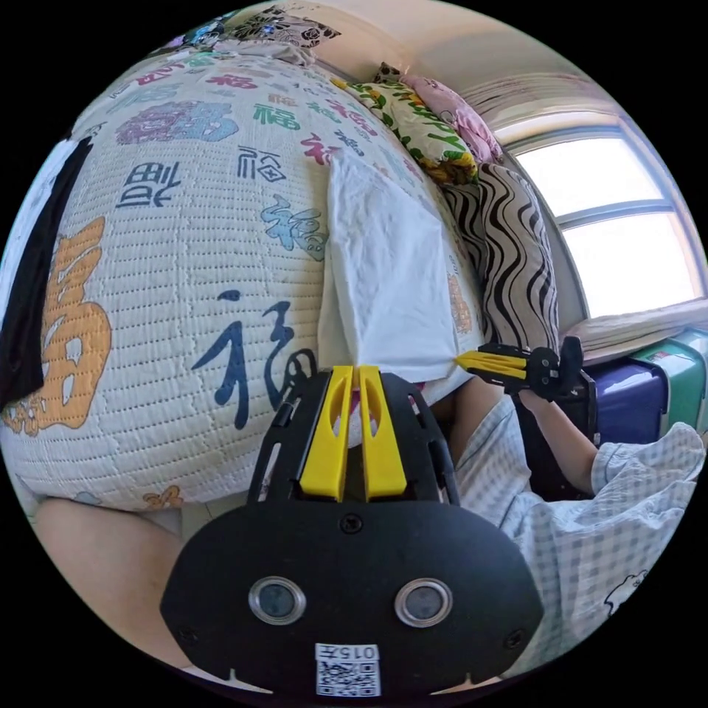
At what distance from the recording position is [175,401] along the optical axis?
0.099 meters

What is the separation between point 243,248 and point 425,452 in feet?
0.628

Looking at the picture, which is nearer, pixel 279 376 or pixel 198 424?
pixel 198 424

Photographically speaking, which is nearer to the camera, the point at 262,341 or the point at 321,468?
the point at 321,468

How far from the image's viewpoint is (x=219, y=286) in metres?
0.129

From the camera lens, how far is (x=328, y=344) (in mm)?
184

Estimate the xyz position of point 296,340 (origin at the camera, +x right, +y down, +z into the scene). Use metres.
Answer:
(-0.050, -0.018, 0.169)

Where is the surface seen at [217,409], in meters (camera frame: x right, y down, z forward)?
(-0.092, 0.032, 0.117)

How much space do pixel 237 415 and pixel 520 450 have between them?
48.0 centimetres

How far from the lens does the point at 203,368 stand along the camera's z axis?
11.6cm

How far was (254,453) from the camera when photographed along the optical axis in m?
0.131

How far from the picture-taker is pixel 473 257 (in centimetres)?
77.4

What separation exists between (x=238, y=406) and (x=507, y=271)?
0.780 meters

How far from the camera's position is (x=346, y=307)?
0.184 meters

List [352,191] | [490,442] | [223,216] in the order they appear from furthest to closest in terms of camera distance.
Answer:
[490,442], [352,191], [223,216]

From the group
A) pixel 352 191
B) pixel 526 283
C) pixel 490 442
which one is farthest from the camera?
pixel 526 283

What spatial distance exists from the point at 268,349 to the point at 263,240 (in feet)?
0.336

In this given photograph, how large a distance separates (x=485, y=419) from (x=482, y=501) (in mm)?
192

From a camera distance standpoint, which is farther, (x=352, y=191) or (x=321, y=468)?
(x=352, y=191)

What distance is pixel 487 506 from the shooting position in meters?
0.219

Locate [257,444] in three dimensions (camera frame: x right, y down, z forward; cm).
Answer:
(-7.1, 5.9, 13.3)

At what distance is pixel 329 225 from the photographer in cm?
20.4

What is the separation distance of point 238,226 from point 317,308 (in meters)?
0.107
